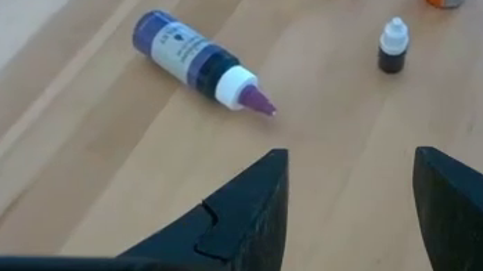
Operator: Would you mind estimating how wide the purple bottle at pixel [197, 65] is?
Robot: 3.5 cm
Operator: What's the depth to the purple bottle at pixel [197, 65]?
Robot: 30.0 cm
